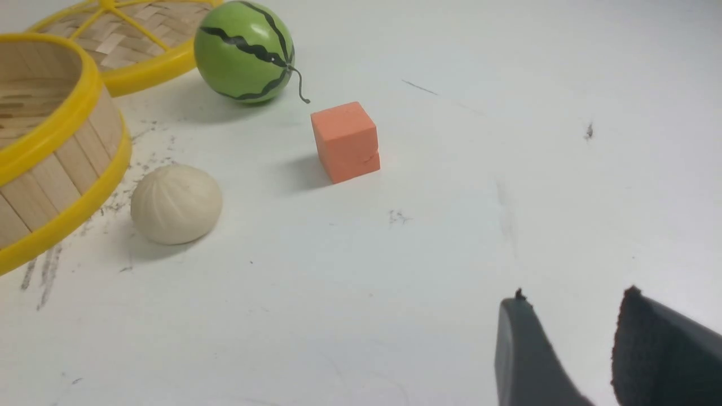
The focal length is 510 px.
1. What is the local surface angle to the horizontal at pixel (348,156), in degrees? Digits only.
89
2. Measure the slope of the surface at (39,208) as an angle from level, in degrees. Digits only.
88
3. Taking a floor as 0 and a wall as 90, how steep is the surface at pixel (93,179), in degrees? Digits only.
90
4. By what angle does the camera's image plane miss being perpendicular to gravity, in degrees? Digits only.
48
